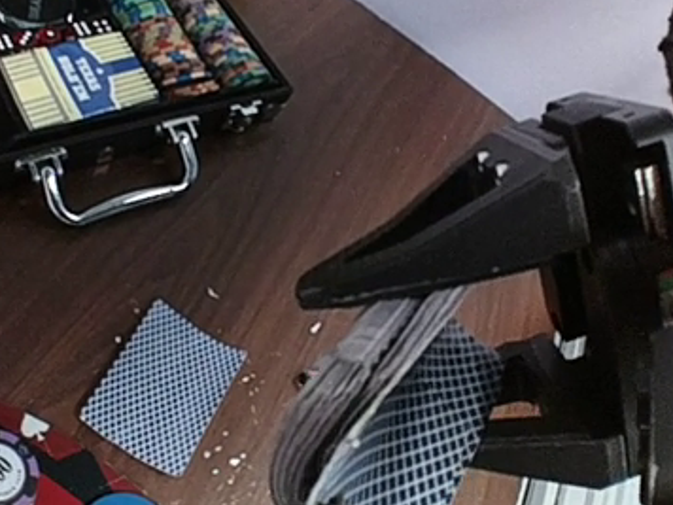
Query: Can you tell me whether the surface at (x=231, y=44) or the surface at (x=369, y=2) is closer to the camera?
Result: the surface at (x=231, y=44)
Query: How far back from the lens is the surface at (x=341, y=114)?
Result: 519 mm
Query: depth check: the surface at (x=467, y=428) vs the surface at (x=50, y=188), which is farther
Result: the surface at (x=50, y=188)
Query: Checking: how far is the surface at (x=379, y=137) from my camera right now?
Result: 526 mm
